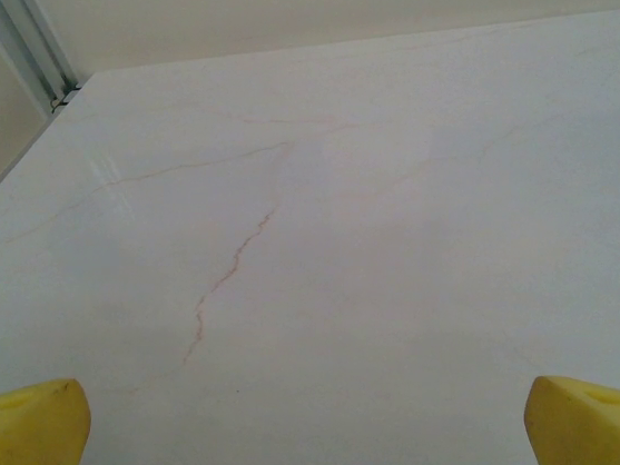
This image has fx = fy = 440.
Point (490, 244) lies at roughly 211 mm from the camera.
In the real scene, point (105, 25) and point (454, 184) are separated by 371 mm, point to point.
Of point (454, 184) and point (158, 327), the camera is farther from point (454, 184).
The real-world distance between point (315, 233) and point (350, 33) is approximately 265 mm.
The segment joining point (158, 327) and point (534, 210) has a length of 193 mm.
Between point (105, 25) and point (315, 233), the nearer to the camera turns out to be point (315, 233).
